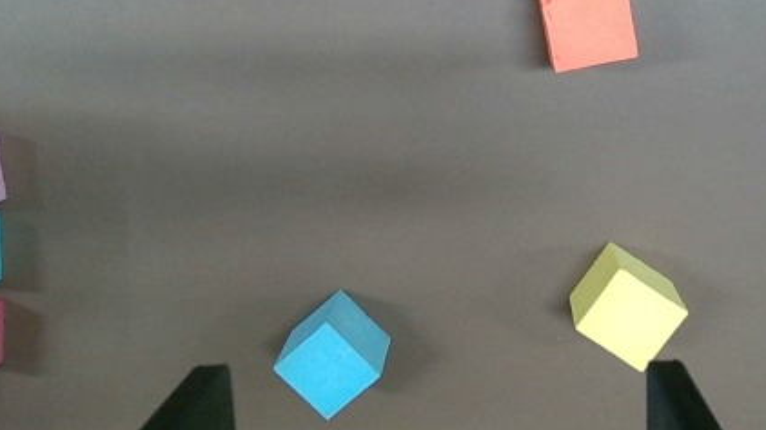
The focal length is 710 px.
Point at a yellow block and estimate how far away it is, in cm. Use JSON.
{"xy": [627, 307], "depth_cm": 52.4}
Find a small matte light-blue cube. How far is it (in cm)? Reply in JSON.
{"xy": [333, 356], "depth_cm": 53.6}
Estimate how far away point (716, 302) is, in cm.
58.4
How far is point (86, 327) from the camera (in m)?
0.602
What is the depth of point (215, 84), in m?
0.561
